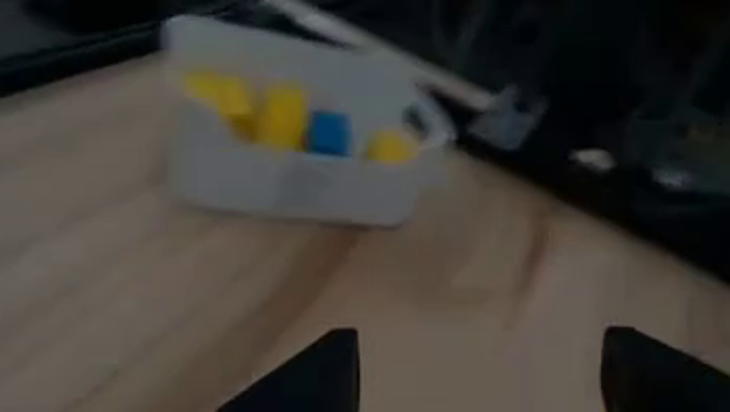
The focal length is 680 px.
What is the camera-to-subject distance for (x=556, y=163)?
66.7 cm

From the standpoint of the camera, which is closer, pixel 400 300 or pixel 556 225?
pixel 400 300

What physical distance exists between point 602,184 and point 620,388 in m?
0.611

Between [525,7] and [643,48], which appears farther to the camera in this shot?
[525,7]

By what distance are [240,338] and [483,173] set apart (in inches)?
13.81

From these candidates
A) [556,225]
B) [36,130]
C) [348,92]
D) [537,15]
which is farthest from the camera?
[537,15]

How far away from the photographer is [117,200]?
1.472ft

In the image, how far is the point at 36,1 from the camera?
2616mm

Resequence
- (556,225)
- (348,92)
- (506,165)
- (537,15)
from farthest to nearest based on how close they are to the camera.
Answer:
(537,15) > (506,165) > (556,225) > (348,92)

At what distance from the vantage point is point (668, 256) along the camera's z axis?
0.637 metres

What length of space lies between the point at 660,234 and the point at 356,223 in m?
0.326

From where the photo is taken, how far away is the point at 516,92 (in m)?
0.795

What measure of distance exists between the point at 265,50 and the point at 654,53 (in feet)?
1.134

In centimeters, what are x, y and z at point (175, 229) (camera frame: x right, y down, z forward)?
(-12.0, 1.6, 44.2)

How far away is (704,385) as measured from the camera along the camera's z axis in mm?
78

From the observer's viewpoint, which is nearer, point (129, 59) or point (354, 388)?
point (354, 388)

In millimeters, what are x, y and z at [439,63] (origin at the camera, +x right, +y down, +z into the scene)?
(368, -686, 3283)

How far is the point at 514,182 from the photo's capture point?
2.181 ft

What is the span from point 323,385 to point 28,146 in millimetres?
448

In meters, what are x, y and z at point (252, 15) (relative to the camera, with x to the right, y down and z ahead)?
(-0.121, -0.208, 0.766)

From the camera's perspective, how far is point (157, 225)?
0.440 meters

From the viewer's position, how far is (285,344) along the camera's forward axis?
387 millimetres

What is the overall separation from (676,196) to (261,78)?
1.458 ft
